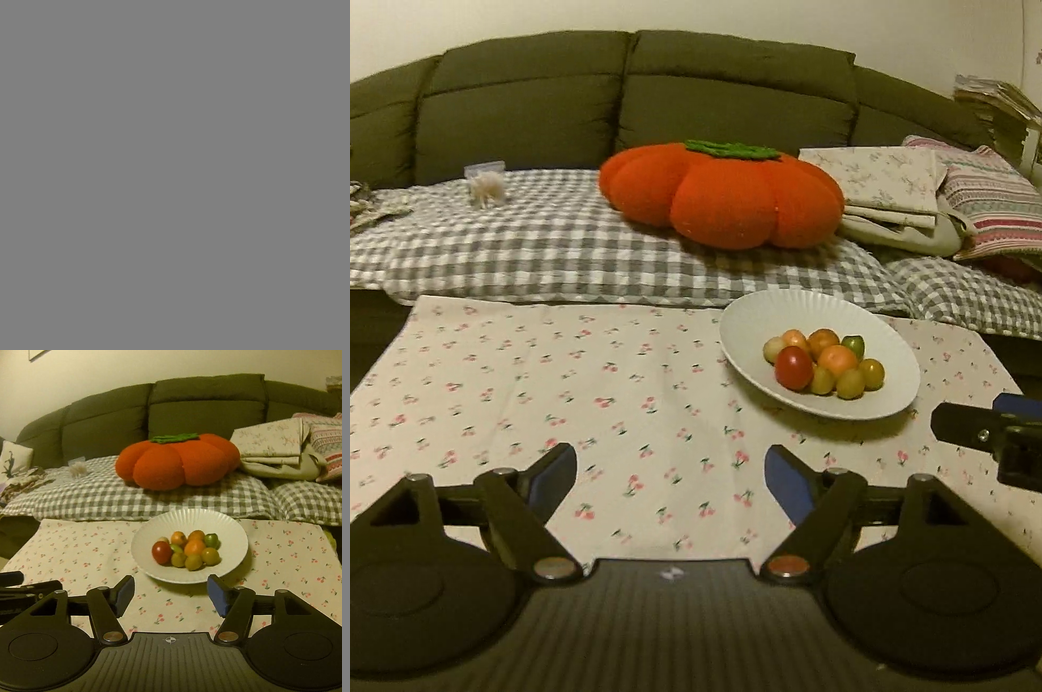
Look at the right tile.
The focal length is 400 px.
Which of the grey checked blanket at pixel (548, 256) and the fruits at pixel (828, 365) is at the front, depth-wise? Pretty sure it's the fruits.
Find the depth of pixel (940, 152). A rough figure will do. Roughly 0.65 m from the viewpoint.
Please report the distance between the lens and the table at pixel (506, 405). A rough figure will do. Depth: 0.32 m.
Please compute the straight-line distance between the sofa at pixel (528, 107) and the fruits at pixel (828, 365). A rough figure will do. The distance is about 0.91 m.
ok so the sofa at pixel (528, 107) and the large orange pumpkin cushion at pixel (724, 197), which one is further away from the camera in this shot The sofa is deeper.
Estimate the distance between the camera and pixel (620, 101). A rough figure will do. 0.84 m, roughly.
what depth is pixel (584, 316) at
A rough figure will do. Looks like 0.45 m.
